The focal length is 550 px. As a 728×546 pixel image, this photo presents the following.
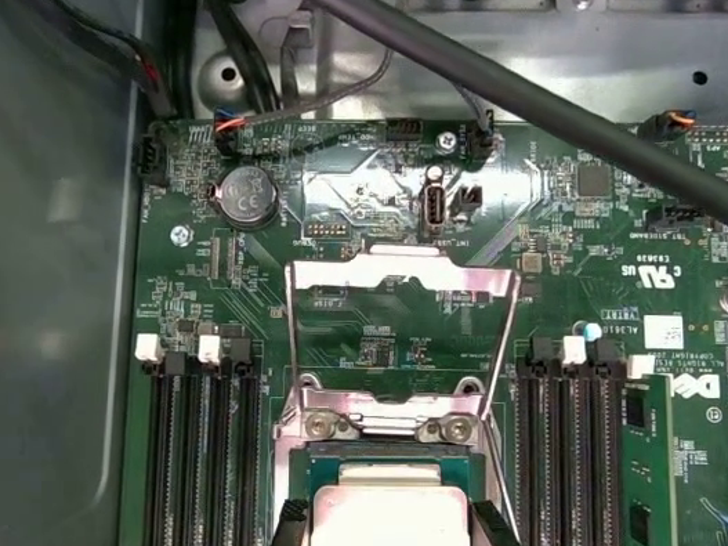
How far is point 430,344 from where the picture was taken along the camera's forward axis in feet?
0.619

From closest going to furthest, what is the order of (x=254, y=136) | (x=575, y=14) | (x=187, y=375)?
1. (x=187, y=375)
2. (x=254, y=136)
3. (x=575, y=14)

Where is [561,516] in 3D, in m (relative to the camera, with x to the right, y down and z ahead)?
(0.065, 0.080, 0.177)

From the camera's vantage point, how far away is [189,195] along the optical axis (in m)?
0.197

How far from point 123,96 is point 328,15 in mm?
87

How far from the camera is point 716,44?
0.716 ft

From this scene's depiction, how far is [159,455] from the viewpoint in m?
0.178

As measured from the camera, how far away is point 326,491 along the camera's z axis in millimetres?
148

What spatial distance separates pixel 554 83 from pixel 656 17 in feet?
0.163

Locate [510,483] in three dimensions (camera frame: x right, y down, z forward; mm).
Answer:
(48, 69, 179)

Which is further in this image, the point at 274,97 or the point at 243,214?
the point at 274,97

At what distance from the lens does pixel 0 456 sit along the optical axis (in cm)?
12.6

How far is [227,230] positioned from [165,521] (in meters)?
0.101

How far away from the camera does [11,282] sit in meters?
0.130

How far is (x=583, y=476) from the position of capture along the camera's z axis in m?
0.178

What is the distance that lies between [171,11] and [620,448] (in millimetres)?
232

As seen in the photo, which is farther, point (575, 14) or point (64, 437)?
point (575, 14)

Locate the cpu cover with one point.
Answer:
[402, 277]
